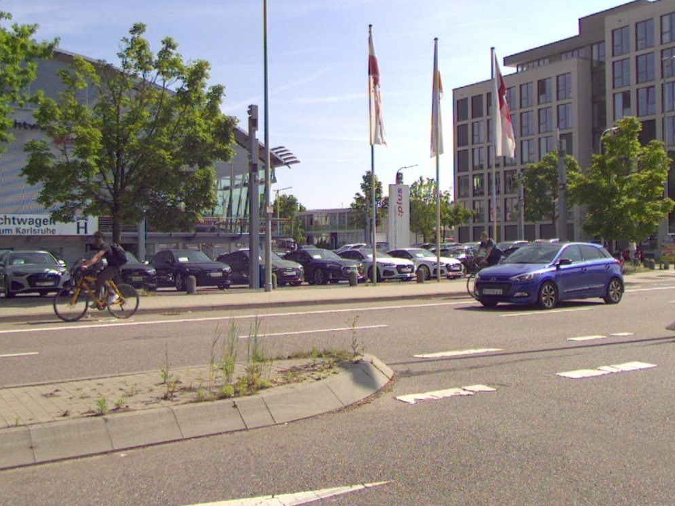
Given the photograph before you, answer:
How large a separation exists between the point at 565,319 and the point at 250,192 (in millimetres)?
12701

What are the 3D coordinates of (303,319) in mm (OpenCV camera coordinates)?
(-627, 1135, 11967)

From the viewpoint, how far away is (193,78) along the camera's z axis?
17.1m

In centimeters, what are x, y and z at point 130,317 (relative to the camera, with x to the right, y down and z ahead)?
(-400, 119, 1264)

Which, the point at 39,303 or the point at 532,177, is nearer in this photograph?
the point at 39,303

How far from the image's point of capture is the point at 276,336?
9.64 metres

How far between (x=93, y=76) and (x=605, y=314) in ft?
47.5

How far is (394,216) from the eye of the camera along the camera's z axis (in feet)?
110

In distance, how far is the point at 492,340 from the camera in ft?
30.3

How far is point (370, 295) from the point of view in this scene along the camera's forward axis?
1845cm

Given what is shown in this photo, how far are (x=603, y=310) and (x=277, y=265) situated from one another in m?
12.4

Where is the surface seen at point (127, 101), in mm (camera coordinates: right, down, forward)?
(-6720, -4646, 20713)

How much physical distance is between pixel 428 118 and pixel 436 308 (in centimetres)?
1280

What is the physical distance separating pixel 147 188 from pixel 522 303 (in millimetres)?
10424

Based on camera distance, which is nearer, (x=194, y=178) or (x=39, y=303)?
(x=39, y=303)

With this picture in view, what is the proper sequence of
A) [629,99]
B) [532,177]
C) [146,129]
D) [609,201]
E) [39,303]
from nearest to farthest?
[39,303] < [146,129] < [609,201] < [532,177] < [629,99]

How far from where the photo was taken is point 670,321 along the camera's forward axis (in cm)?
1126

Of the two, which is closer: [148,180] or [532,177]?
[148,180]

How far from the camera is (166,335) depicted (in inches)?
394

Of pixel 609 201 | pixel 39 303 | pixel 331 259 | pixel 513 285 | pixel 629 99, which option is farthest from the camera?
pixel 629 99

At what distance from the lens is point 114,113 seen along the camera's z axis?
1885 cm

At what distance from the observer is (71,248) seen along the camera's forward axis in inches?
1373

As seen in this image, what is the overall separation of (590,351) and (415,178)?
4908cm
